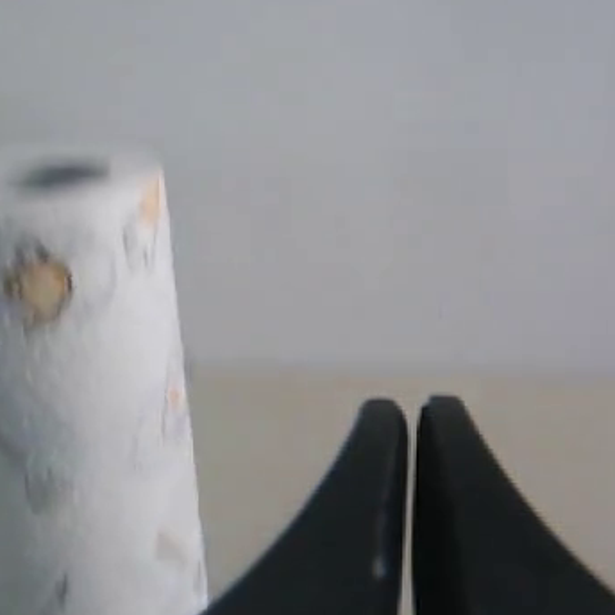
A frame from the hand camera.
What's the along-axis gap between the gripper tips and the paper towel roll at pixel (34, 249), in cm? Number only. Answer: 14.2
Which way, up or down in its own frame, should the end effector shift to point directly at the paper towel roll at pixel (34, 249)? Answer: down
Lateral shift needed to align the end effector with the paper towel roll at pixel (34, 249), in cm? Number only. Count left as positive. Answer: 11.1
